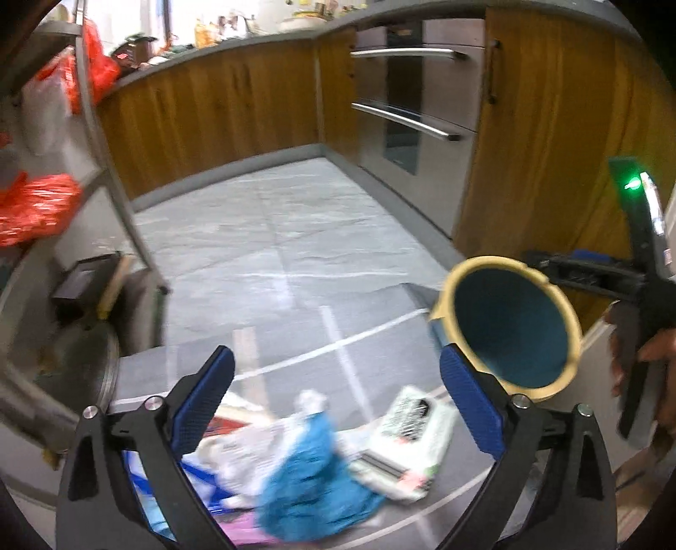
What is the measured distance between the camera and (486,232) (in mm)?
535

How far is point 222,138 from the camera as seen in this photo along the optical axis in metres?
1.156

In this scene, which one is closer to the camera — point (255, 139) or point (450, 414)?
point (450, 414)

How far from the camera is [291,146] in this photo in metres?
1.353

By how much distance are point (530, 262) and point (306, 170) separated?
1.336m

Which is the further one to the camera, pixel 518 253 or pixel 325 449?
pixel 518 253

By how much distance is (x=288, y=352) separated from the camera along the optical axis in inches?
13.12

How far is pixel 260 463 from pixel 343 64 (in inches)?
49.33

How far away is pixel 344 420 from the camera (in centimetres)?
26.8

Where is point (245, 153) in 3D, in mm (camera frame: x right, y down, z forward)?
(-499, -689, 1269)

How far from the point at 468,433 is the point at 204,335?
0.637 m

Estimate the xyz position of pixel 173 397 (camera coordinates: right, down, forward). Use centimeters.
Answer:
(-5.3, 4.0, 6.7)

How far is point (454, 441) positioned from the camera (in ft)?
0.760

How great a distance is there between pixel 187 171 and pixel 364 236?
1.067m

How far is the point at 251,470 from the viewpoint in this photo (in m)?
0.193

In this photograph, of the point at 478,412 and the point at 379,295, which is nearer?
the point at 478,412

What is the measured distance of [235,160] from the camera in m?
1.275

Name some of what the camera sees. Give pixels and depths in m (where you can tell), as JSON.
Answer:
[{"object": "bin", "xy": [507, 326], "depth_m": 0.447}, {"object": "wooden cabinet", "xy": [549, 148]}, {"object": "grey rug", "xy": [296, 339], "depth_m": 0.347}, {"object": "white printed packet", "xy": [410, 440], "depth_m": 0.207}]
